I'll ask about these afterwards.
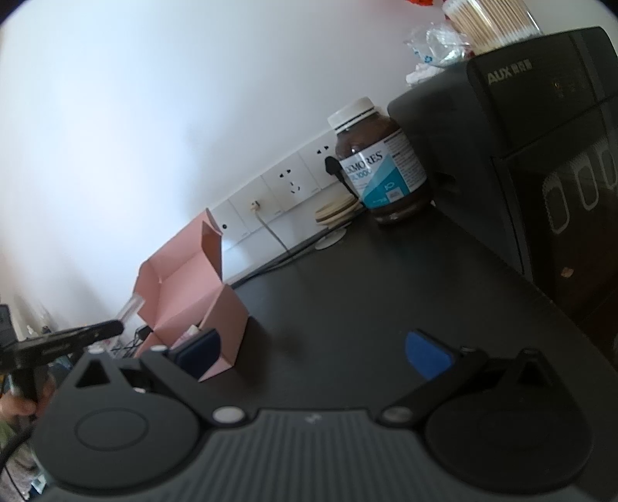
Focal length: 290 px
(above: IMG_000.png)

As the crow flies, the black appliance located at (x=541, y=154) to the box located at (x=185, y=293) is 19 inches.
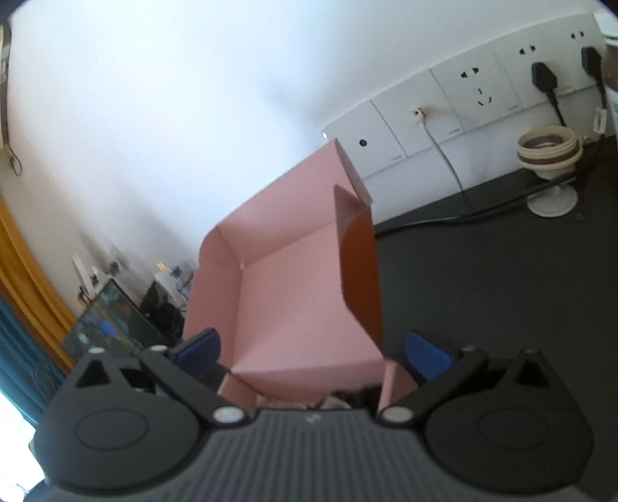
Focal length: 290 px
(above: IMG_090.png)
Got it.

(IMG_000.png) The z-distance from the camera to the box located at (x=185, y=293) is 16 inches.
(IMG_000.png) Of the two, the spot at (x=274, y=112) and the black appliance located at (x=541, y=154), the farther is the spot at (x=274, y=112).
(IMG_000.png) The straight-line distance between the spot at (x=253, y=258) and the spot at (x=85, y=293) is 24 inches.
